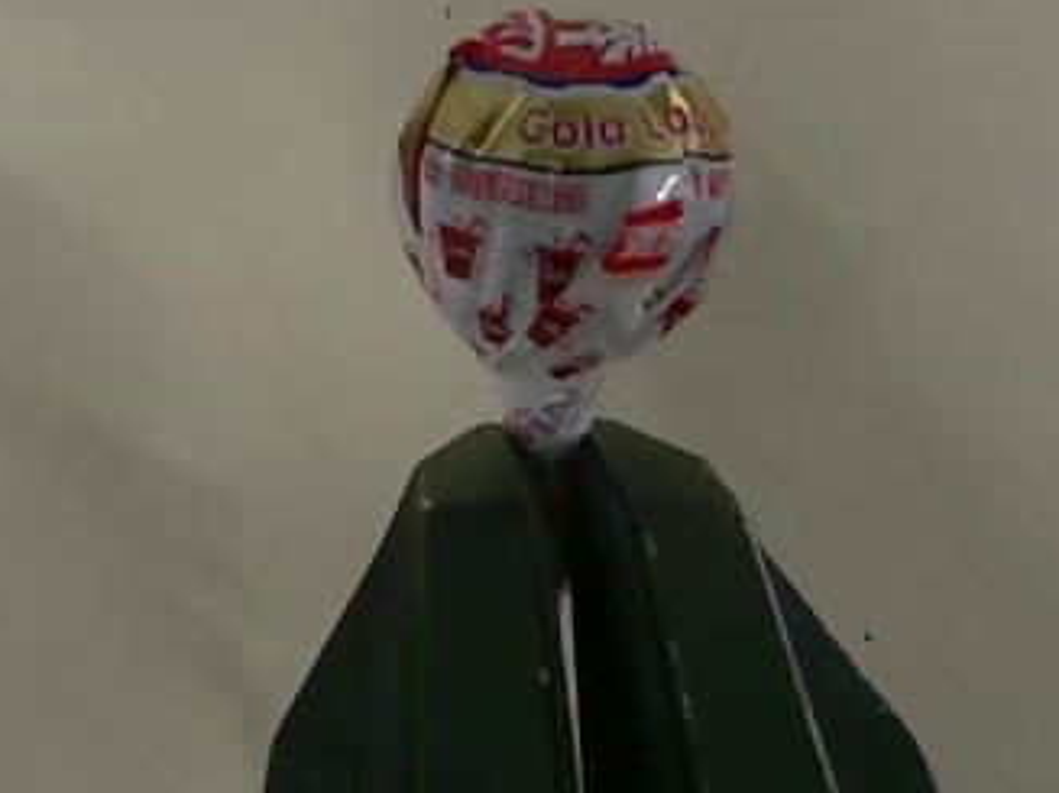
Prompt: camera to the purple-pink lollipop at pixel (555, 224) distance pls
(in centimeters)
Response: Approximately 8.6 cm.

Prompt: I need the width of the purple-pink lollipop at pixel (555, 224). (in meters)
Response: Probably around 0.024 m.

